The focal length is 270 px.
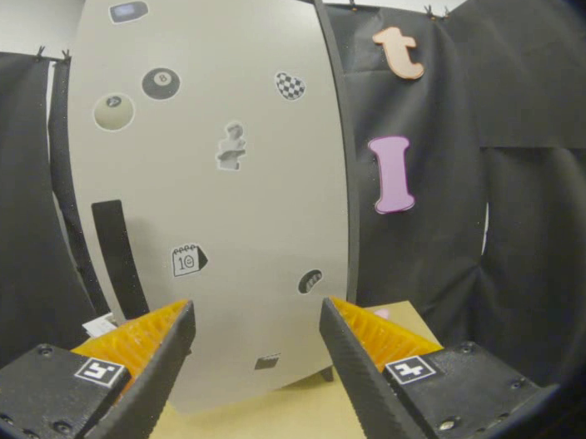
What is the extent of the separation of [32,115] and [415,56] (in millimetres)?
1600

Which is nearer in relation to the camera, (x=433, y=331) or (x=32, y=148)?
(x=32, y=148)

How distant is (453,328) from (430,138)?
3.189 ft

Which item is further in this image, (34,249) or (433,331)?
(433,331)

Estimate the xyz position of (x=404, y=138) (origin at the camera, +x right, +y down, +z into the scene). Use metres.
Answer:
(0.410, -0.318, 0.861)

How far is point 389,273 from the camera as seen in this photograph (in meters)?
0.977

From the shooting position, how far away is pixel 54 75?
2.143ft

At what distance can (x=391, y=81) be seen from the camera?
0.813 m

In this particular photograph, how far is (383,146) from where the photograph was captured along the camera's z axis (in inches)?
34.46

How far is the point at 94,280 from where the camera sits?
0.908 m

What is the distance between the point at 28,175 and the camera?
2.125 feet

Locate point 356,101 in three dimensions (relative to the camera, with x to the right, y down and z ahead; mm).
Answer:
(242, -470, 845)

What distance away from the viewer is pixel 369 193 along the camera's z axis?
3.010ft

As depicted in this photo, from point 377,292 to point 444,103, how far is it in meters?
0.875

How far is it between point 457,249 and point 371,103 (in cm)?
72.6

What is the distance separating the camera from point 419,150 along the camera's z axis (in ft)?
2.846

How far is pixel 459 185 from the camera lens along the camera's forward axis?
34.79 inches

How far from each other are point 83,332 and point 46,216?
64.7 cm

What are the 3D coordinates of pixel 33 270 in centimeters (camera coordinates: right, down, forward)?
(-99.0, 27.2, 65.2)

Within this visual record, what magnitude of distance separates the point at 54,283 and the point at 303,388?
105.1cm
